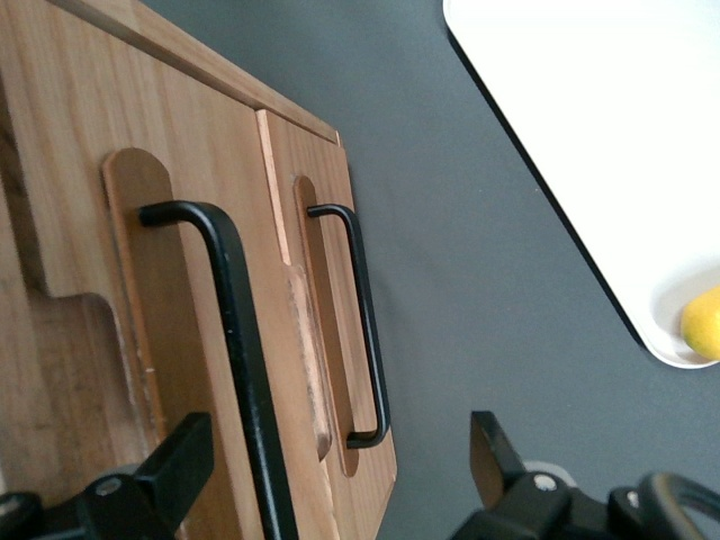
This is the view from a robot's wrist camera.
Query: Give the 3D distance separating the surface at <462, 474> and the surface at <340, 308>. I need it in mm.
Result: 226 millimeters.
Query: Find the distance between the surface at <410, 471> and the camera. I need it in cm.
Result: 43.5 centimeters.
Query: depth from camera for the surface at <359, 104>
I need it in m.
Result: 0.402 meters.
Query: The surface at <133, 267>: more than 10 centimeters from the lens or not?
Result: Yes.
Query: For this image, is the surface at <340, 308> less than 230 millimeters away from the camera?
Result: No.
